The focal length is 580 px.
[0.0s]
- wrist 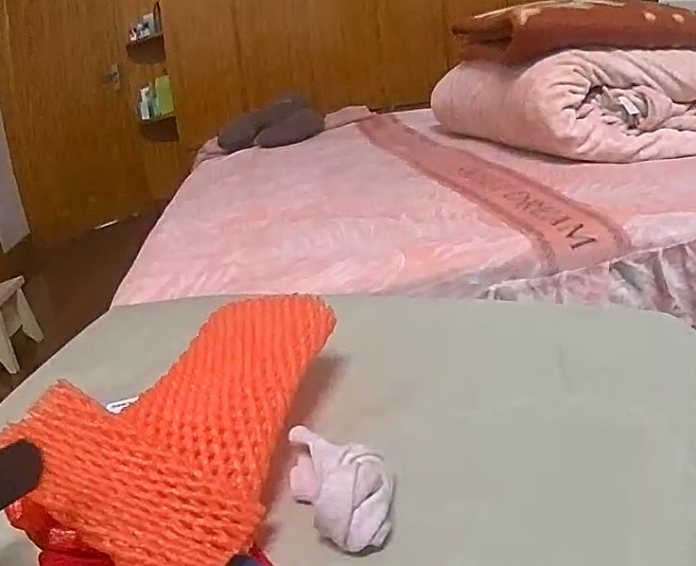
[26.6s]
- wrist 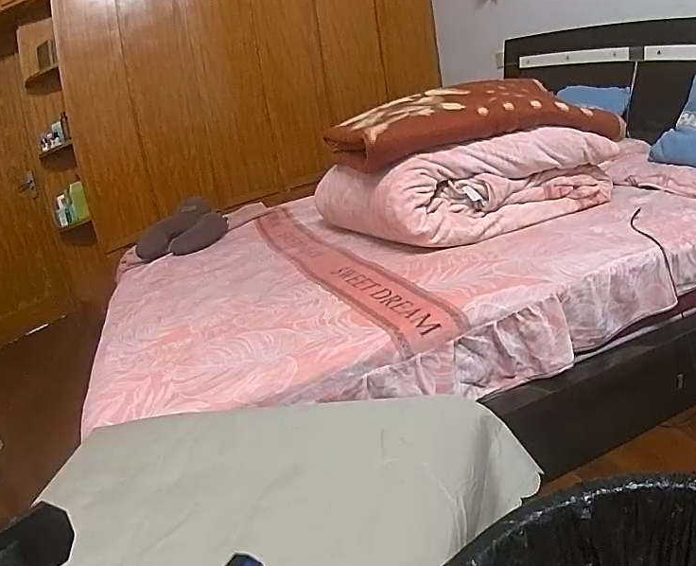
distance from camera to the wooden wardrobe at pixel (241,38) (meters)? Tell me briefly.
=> The depth is 3.22 m.
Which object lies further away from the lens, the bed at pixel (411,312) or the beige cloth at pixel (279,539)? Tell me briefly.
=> That would be the bed.
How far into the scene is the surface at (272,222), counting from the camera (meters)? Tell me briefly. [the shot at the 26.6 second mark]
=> The camera is 2.14 m from the surface at (272,222).
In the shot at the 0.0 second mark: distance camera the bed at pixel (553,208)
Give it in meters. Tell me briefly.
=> Depth: 0.82 m.
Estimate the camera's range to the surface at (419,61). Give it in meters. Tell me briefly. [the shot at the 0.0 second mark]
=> I'd say 3.15 m.
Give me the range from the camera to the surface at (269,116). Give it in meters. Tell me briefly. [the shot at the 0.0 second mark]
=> Estimated at 1.95 m.
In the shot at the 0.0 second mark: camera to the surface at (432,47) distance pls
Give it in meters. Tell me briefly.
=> Roughly 3.12 m.
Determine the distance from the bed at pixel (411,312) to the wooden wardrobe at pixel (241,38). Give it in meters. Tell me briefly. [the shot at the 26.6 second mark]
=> Looks like 2.76 m.
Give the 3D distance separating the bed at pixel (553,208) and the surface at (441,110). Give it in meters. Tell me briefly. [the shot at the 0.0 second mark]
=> 0.74 m or so.
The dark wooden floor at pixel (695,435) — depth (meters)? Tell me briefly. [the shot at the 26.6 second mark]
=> 1.14 m from the camera.
